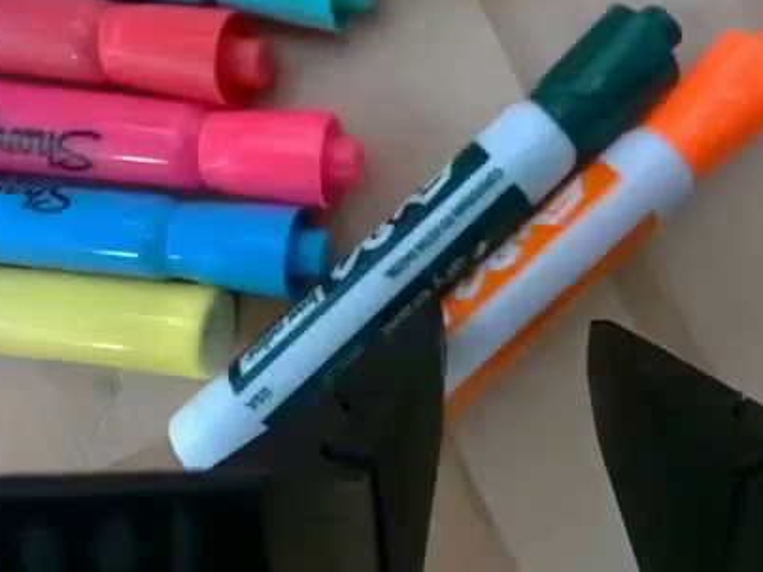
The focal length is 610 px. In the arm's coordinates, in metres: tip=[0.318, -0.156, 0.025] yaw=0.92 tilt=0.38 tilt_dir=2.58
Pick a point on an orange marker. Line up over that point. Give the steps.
Orange marker: pixel (609, 233)
Where the gripper would land: (516, 343)
Gap right in the picture ≈ 0.017 m
Gap up in the picture ≈ 0.019 m
Picture right, in the arm's axes = (cos(yaw), sin(yaw)) = (cos(0.92), sin(0.92)) = (0.606, 0.796)
Picture up, in the arm's axes = (-sin(yaw), cos(yaw)) = (-0.796, 0.606)
Move = gap right × picture right + gap up × picture up = 0.017 × (0.606, 0.796) + 0.019 × (-0.796, 0.606) = (-0.005, 0.025) m
Target = tip + move = (0.318, -0.156) + (-0.005, 0.025) = (0.313, -0.131) m
Distance to move = √((-0.005)² + 0.025²) = 0.025 m
Already lined up (within 0.02 m)? 0.025 ≥ 0.02, so no
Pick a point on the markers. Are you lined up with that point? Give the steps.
Markers: pixel (76, 138)
Where the gripper would land: (516, 343)
Gap right in the picture ≈ -0.081 m
Gap up in the picture ≈ 0.037 m
Picture right, in the arm's axes = (cos(yaw), sin(yaw)) = (cos(0.92), sin(0.92)) = (0.606, 0.796)
Picture up, in the arm's axes = (-sin(yaw), cos(yaw)) = (-0.796, 0.606)
Move = gap right × picture right + gap up × picture up = -0.081 × (0.606, 0.796) + 0.037 × (-0.796, 0.606) = (-0.079, -0.042) m
Target = tip + move = (0.318, -0.156) + (-0.079, -0.042) = (0.239, -0.198) m
Distance to move = √((-0.079)² + (-0.042)²) = 0.089 m
Lined up (within 0.02 m)? 0.089 ≥ 0.02, so no
